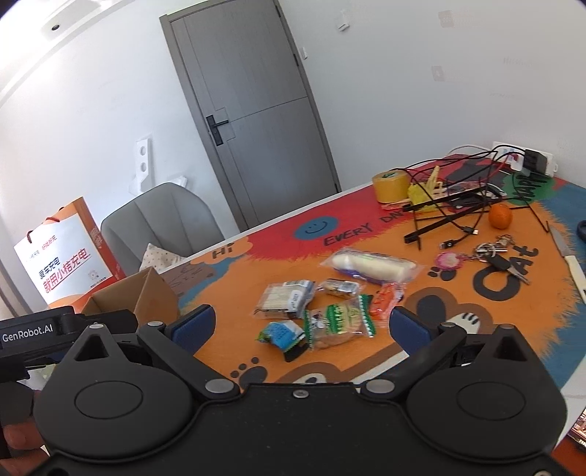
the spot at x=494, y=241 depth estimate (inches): 13
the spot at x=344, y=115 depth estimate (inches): 59
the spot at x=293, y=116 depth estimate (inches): 73
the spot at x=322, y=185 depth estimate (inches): 84
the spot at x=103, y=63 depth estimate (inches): 50
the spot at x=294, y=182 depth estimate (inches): 81
